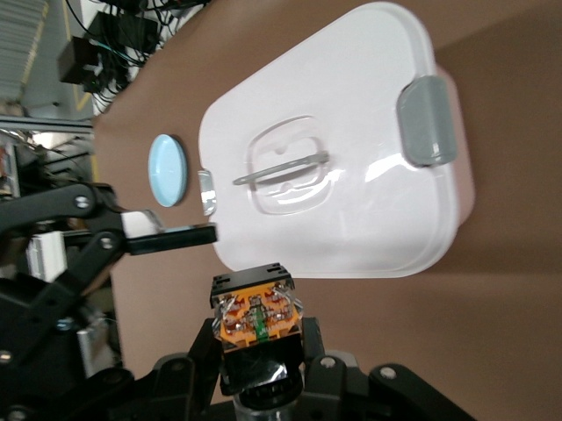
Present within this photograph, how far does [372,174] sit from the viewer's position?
11.42 inches

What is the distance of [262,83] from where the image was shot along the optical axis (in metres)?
0.38

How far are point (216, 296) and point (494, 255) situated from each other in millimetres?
343

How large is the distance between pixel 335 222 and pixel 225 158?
186 millimetres

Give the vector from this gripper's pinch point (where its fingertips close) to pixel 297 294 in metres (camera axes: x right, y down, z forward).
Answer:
(0.035, 0.083, 0.425)

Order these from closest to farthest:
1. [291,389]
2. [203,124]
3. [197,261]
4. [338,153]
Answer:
[291,389] < [338,153] < [203,124] < [197,261]

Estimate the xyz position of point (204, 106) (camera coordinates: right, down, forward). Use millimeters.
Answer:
(-174, -233, 748)

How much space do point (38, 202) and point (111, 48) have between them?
1081mm

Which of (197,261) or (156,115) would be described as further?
(156,115)

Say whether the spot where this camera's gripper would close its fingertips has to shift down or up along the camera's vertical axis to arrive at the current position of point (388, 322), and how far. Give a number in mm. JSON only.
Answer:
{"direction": "down", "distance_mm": 93}

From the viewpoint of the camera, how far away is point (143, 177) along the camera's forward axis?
1.02m

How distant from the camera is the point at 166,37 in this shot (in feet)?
2.81

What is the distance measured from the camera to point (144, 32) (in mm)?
907

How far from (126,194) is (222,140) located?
821mm

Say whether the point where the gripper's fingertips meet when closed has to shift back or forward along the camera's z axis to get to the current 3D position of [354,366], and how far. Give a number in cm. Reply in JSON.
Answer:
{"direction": "back", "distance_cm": 4.0}

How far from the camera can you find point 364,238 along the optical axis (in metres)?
0.30

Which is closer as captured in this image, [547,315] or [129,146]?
[547,315]

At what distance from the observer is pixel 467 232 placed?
0.38 meters

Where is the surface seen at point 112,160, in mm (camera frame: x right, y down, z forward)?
(-606, -182, 1203)

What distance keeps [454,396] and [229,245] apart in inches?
13.12

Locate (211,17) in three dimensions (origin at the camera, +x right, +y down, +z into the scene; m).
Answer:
(-0.150, -0.405, 0.701)

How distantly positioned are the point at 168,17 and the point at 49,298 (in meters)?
0.87

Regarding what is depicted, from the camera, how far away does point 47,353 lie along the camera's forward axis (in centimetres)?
15.4

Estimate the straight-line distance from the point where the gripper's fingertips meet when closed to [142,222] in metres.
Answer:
0.08

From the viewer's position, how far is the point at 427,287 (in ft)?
1.39

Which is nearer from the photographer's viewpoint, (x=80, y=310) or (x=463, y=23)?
(x=80, y=310)

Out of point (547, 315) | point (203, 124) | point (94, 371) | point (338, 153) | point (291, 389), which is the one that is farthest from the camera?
point (203, 124)
